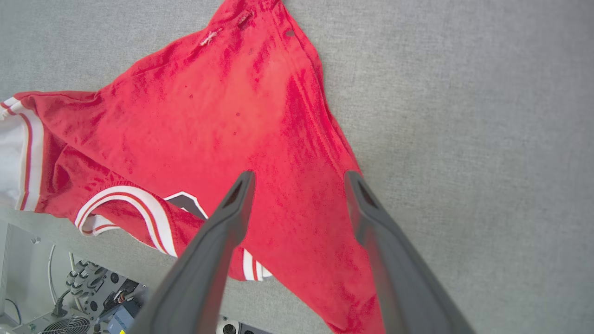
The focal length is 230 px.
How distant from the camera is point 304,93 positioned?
0.19 m

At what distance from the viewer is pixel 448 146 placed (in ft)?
0.59

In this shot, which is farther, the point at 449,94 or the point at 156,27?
the point at 156,27

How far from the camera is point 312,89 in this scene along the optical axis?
187mm

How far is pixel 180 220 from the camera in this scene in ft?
0.70

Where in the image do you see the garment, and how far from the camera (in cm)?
(222, 121), 20.6 cm

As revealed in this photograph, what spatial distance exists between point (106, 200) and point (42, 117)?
10.1 centimetres

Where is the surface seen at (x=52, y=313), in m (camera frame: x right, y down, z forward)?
(-0.771, 0.474, 0.667)

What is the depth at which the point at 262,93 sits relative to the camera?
19.7 centimetres

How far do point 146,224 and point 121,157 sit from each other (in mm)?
69

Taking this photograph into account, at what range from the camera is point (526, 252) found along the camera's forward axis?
170mm

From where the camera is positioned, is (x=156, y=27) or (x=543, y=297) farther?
(x=156, y=27)

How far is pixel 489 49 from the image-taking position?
0.576 ft

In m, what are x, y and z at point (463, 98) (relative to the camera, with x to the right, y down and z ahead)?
(0.133, -0.053, 0.178)

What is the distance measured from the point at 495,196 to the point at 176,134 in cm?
27.7

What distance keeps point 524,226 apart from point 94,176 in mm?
400

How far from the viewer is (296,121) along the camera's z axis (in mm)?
189
